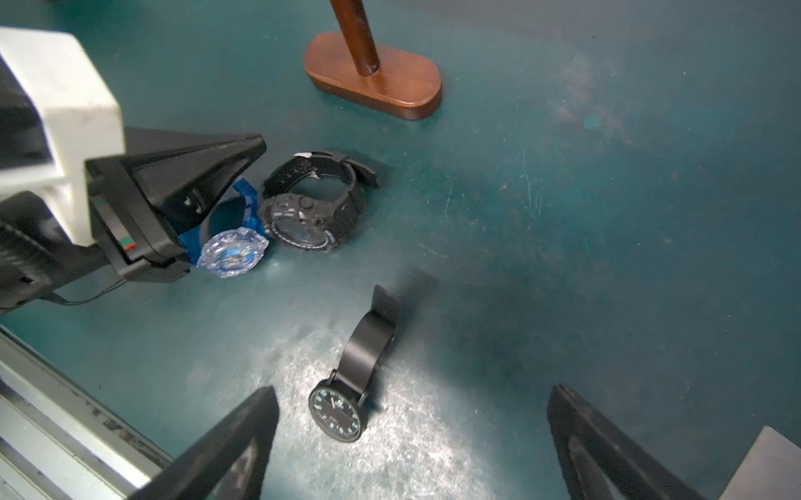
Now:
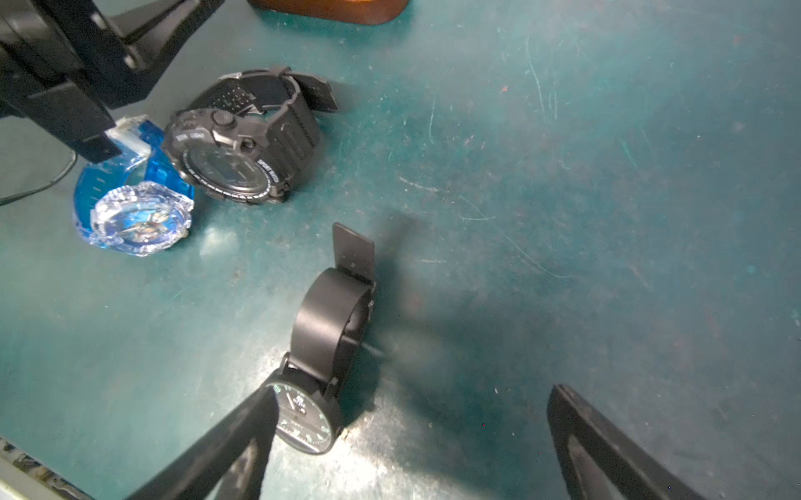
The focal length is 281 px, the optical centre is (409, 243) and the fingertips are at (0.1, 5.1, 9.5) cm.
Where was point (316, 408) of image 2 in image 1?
[352, 410]
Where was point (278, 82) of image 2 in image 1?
[338, 165]
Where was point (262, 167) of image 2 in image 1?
[326, 234]
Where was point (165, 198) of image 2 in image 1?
[253, 240]
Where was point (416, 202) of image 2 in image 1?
[431, 264]
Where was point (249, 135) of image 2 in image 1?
[322, 215]
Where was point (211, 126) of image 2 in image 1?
[298, 208]
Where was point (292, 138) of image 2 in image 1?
[348, 213]
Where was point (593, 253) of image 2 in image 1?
[555, 320]
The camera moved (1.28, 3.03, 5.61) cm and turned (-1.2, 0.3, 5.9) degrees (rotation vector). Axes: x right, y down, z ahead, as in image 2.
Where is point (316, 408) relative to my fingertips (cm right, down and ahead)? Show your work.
Match in image 1: (352, 410)
Lens distortion: small
Corrected for the turn = (352, 410) rotated by (1.2, -0.3, -5.9) degrees = (368, 407)
Disparity in x = 368 − 316 = 52 px
Pixels from centre = 368 − 409 = -41 px
Depth = (focal length × move right − pixels from centre × move ahead) ÷ disparity = (281 × 1.28 − (-41) × 5.61) ÷ 52 = (359.68 − (-230.01)) ÷ 52 = 589.69 ÷ 52 = 11.3 cm
Right of the camera ≈ -3.7 cm
Down from the camera ≈ 6.2 cm
Offset = (right, down, depth) − fingertips = (-3.7, 6.2, 11.3) − (0.1, 5.1, 9.5) = (-3.8, 1.1, 1.8) cm
Would the fingertips close on that exact spot? no
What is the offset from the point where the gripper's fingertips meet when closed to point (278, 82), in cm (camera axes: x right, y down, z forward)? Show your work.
Match in image 1: (338, 165)
Lens distortion: small
Corrected for the turn = (338, 165) rotated by (1.2, -0.3, -5.9) degrees = (328, 166)
Disparity in y = 166 − 82 = 84 px
Pixels from centre = 166 − 243 = -77 px
Depth = (focal length × move down − pixels from centre × move ahead) ÷ disparity = (281 × 3.03 − (-77) × 5.61) ÷ 84 = (851.43 − (-431.97)) ÷ 84 = 1283.4 ÷ 84 = 15.3 cm
Right of the camera ≈ -7.1 cm
Down from the camera ≈ -8.3 cm
Offset = (right, down, depth) − fingertips = (-7.1, -8.3, 15.3) − (0.1, 5.1, 9.5) = (-7.2, -13.4, 5.8) cm
Would the fingertips close on that exact spot? no
